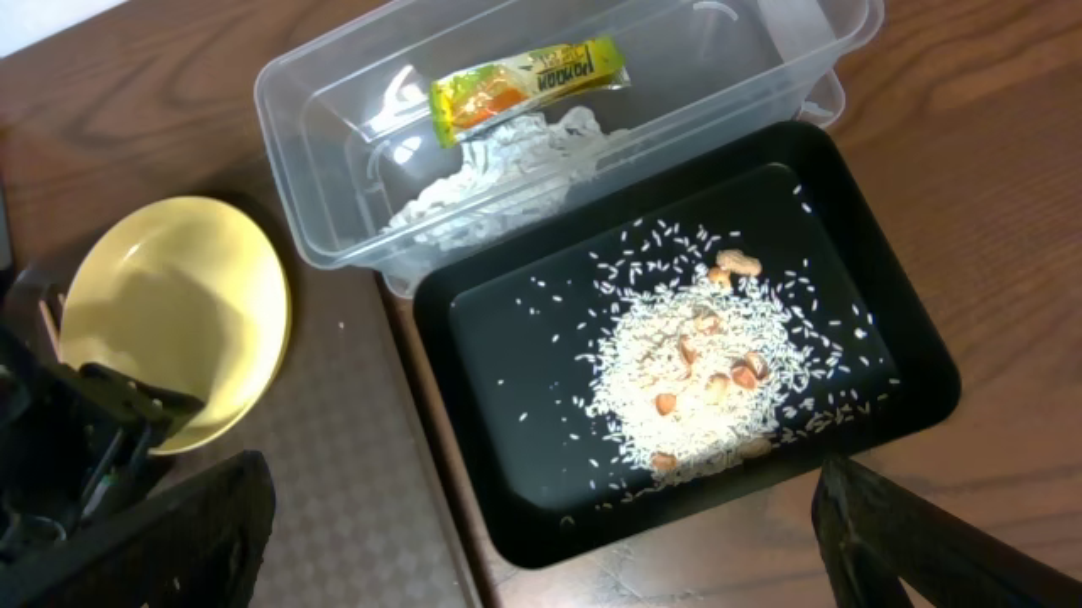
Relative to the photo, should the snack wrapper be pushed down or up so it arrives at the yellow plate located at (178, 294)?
Down.
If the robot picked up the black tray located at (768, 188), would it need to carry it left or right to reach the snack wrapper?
Left.
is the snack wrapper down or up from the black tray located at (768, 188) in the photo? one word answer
Up.
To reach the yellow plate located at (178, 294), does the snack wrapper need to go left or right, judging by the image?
Left.
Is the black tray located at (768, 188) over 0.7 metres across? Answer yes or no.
No.
